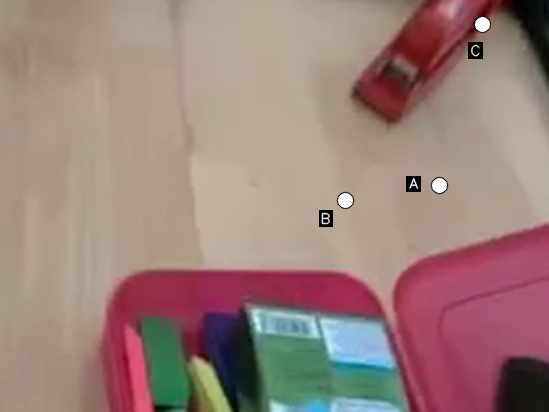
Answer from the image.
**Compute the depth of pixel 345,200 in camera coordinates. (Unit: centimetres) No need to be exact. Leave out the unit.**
52

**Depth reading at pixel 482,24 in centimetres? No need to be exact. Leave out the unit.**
66

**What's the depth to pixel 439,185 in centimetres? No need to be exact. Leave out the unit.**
56

